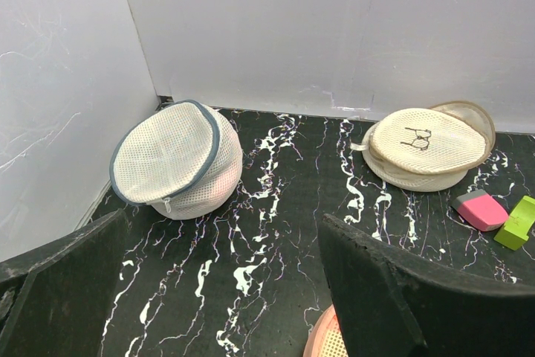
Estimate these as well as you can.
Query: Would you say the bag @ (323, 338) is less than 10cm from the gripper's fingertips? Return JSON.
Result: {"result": false}
